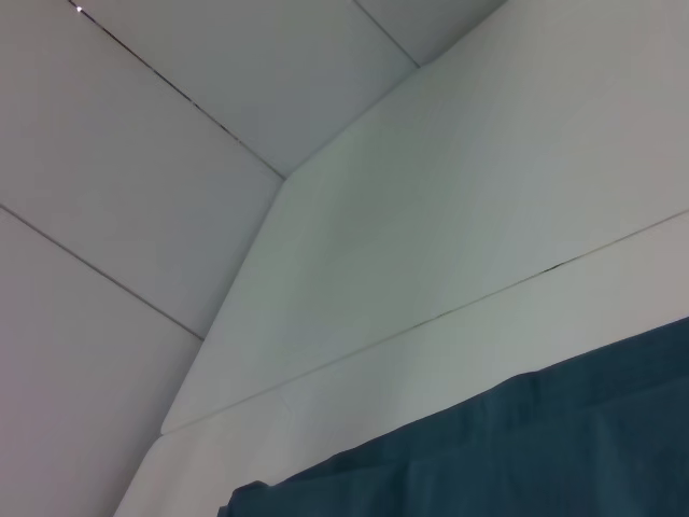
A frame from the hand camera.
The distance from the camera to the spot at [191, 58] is one thousand one hundred seventy-six millimetres.
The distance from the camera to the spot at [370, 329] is six hundred fifty-three millimetres.
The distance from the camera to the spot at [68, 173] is one thousand eighty-four millimetres.
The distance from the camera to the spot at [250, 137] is one thousand two hundred seventy-eight millimetres.
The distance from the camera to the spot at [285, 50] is one thousand one hundred nine millimetres.
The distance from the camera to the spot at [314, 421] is six hundred twenty-seven millimetres.
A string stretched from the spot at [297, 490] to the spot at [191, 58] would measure eight hundred seventy-two millimetres.
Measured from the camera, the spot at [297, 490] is five hundred forty-six millimetres away.
